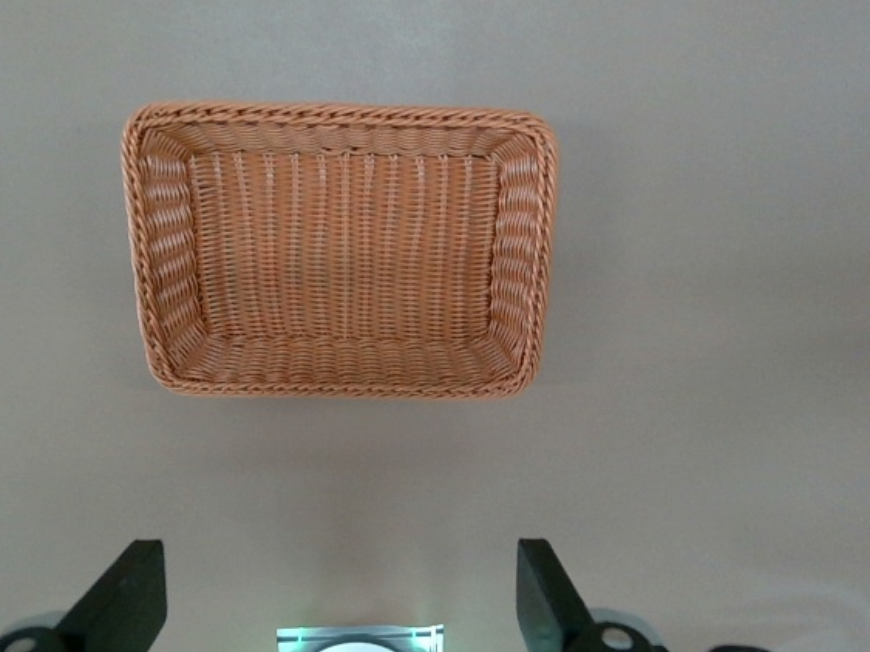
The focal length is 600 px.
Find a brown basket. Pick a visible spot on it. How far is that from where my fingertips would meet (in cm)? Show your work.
Where the fingertips would meet: at (342, 553), depth ≈ 16.4 cm
Brown basket: at (325, 249), depth ≈ 54.7 cm
Ahead = object depth - fingertip depth = 54.7 - 16.4 = 38.3 cm
Right of the fingertips ≈ -4.0 cm
Down from the fingertips ≈ -13.2 cm
Straight-line distance = √(ahead² + right² + down²) = √(38.3² + (-4.0)² + (-13.2)²) = 40.7 cm
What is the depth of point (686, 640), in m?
0.702
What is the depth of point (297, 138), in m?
0.488
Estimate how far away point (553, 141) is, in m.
0.468
